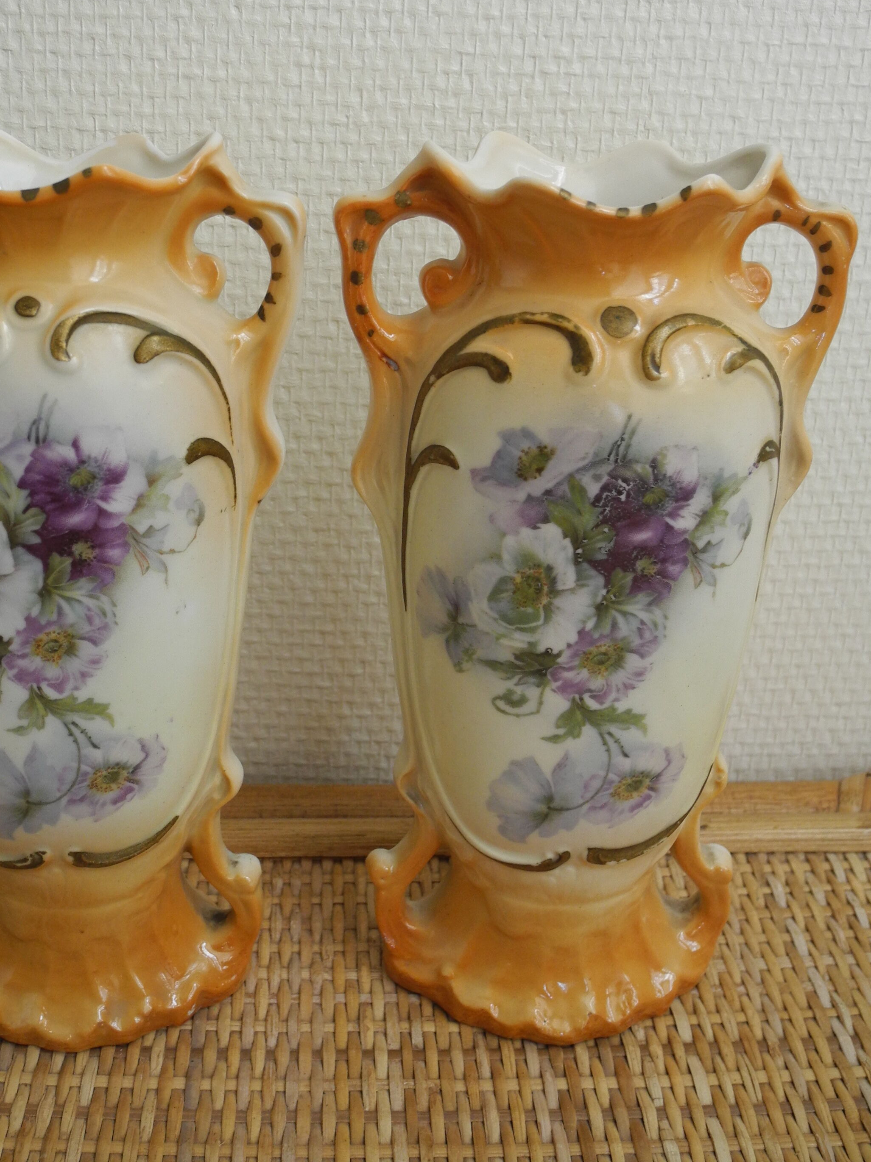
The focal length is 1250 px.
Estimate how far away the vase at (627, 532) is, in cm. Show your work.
Opposite edges: (615, 150), (615, 1034)
True size ≈ 23.6 cm
Apparent size = 1034 - 150 = 884 px
Depth = focal length × true size / apparent size = 1250 × 23.6 / 884 = 33.4 cm
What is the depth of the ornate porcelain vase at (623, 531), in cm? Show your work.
Opposite edges: (618, 148), (577, 1039)
True size ≈ 23.8 cm
Apparent size = √((618 - 577)² + (1039 - 148)²) = 892 px
Depth = focal length × true size / apparent size = 1250 × 23.8 / 892 = 33.4 cm
